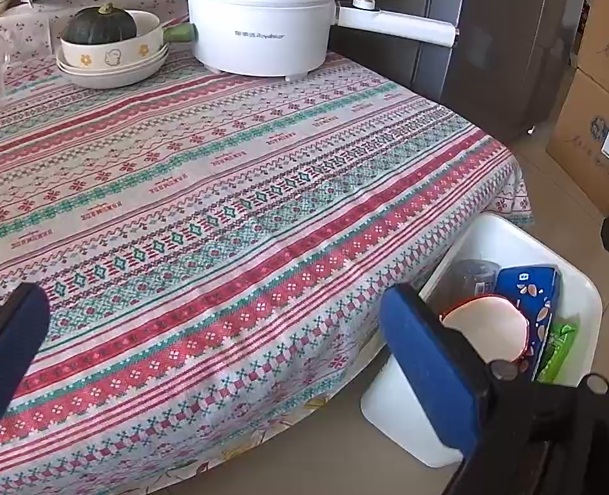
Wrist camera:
1. Need the closer of the point at (201,48) and the point at (225,411) to the camera.
The point at (225,411).
2. What is the depth separation between the point at (300,134) and the point at (551,186), the farther of the two?
~54.4 centimeters.
3. Please tell me the depth of the point at (216,196) as seen from the camera.
~35.8 centimeters.
4. How far does the point at (225,411) sit from the point at (551,186)?
~110.7 centimeters.
5. Please report the distance between the lens and the point at (93,349).
~24.2 centimeters.
6. i need the depth for the point at (15,250)
~27.7 centimeters.
